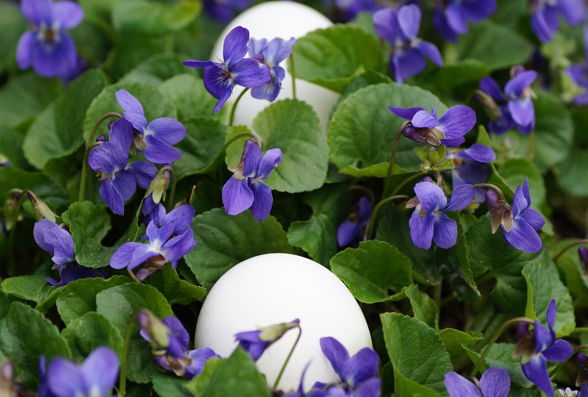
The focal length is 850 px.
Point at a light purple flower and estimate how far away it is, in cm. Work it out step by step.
Location: (119, 167)
Opposite edges: (117, 121), (121, 214)
Span in the image = √((121 - 117)² + (214 - 121)²) = 93 px
Actual span ≈ 2.5 cm
Distance from the camera = focal length × actual span / span in the image = 850 × 2.5 / 93 = 22.8 cm
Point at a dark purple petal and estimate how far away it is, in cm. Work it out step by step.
Location: (235, 46)
Opposite edges: (228, 67), (242, 26)
Span in the image = √((242 - 228)² + (67 - 26)²) = 43 px
Actual span ≈ 1.1 cm
Distance from the camera = focal length × actual span / span in the image = 850 × 1.1 / 43 = 21.7 cm
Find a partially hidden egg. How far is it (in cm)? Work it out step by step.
Location: (284, 304)
Opposite edges: (205, 300), (369, 332)
Span in the image = √((369 - 205)² + (332 - 300)²) = 167 px
Actual span ≈ 4.2 cm
Distance from the camera = focal length × actual span / span in the image = 850 × 4.2 / 167 = 21.4 cm
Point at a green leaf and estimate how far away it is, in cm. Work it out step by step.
Location: (375, 130)
Opposite edges: (336, 165), (423, 90)
Span in the image = √((423 - 336)² + (165 - 90)²) = 115 px
Actual span ≈ 3.4 cm
Distance from the camera = focal length × actual span / span in the image = 850 × 3.4 / 115 = 25.1 cm
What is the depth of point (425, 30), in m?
0.330
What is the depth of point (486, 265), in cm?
24.7
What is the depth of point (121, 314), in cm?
21.6
